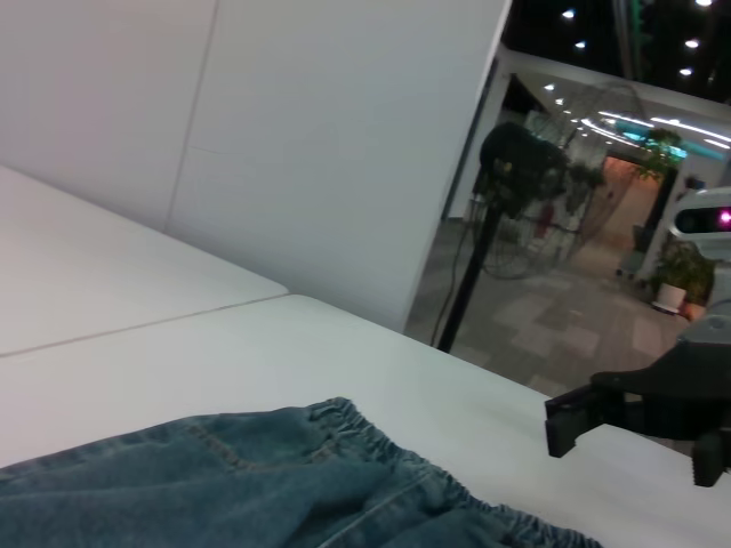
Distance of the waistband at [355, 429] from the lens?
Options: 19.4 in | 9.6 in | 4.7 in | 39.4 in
19.4 in

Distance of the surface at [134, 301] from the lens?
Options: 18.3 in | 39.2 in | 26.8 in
26.8 in

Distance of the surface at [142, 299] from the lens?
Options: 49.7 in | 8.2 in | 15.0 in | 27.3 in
27.3 in

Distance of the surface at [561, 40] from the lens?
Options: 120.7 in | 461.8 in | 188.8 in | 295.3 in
188.8 in

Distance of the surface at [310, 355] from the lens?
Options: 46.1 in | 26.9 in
26.9 in

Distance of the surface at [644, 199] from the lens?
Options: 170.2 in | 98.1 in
170.2 in

